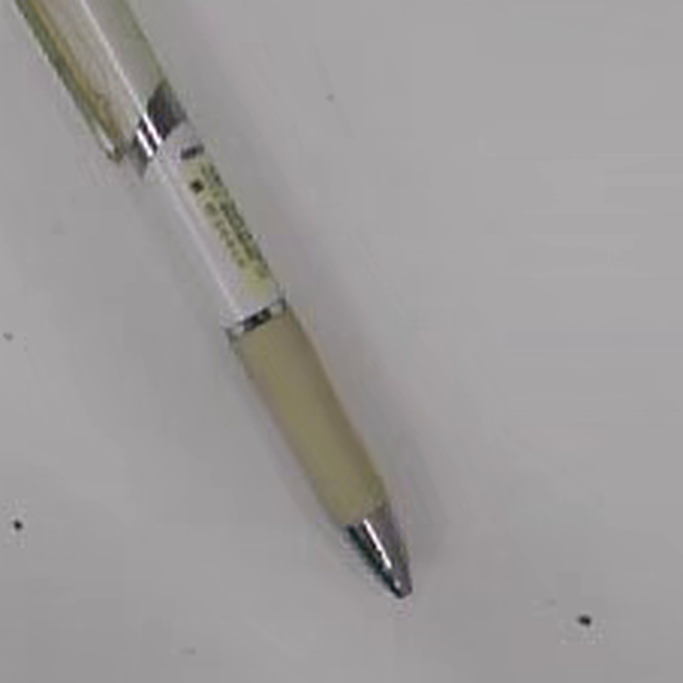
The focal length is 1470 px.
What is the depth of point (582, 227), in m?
0.253
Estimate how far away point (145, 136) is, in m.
0.243
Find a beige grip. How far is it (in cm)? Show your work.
Position in the image: (281, 359)
Edge pixels: (263, 327), (363, 516)
Size in the image = √((363 - 263)² + (516 - 327)²) = 214 px
Physical size ≈ 3.6 cm
Distance from the camera = focal length · physical size / size in the image = 1470 · 3.6 / 214 = 24.7 cm
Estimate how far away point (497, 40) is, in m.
0.249
